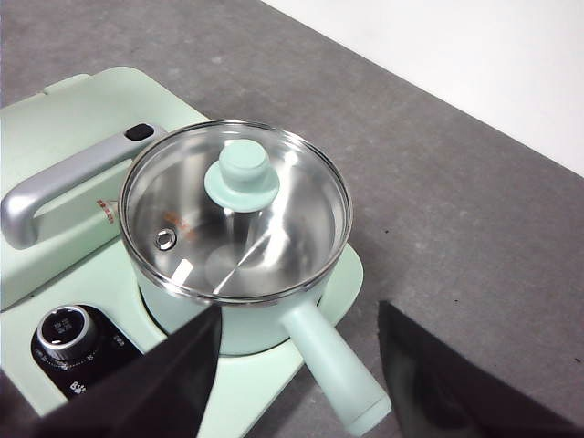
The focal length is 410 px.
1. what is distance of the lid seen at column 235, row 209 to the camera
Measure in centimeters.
The depth of the lid seen at column 235, row 209 is 25.9 centimeters.
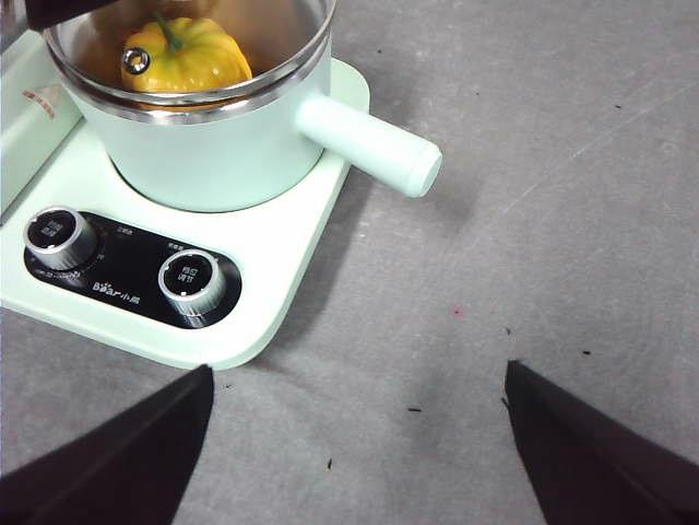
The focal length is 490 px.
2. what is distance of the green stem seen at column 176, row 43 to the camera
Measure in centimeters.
The depth of the green stem seen at column 176, row 43 is 31.4 centimeters.
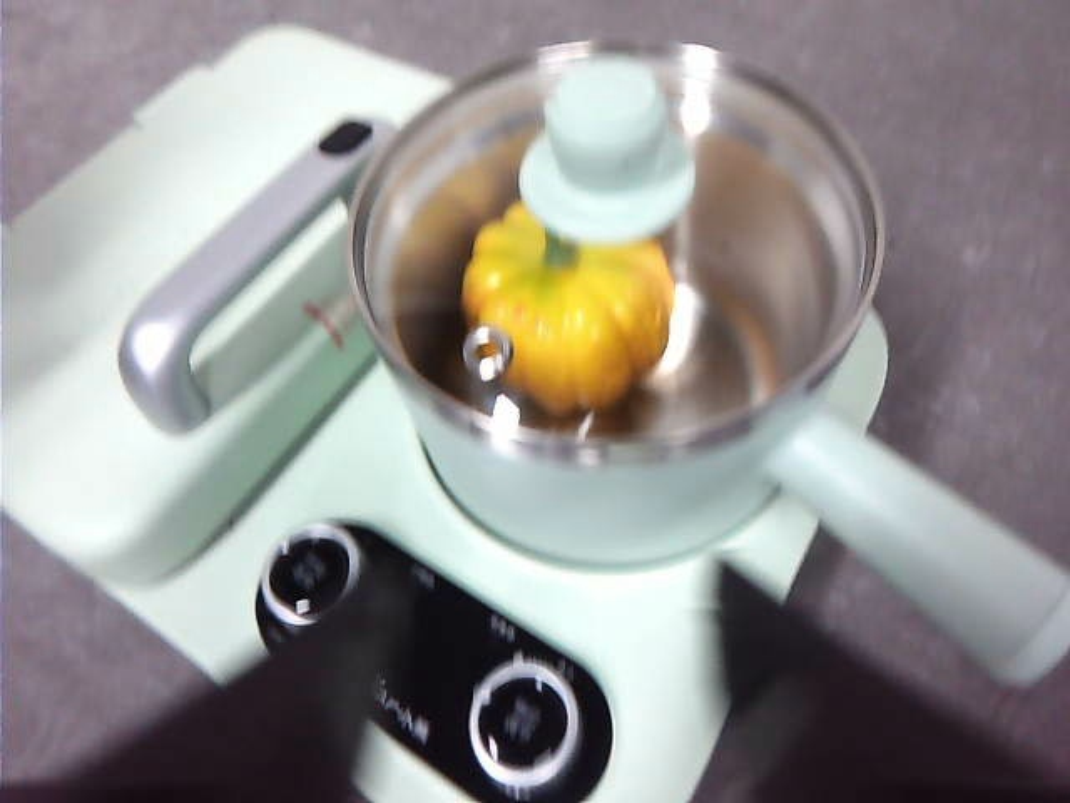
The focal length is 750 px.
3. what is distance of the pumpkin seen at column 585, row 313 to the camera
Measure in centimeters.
The depth of the pumpkin seen at column 585, row 313 is 26.2 centimeters.
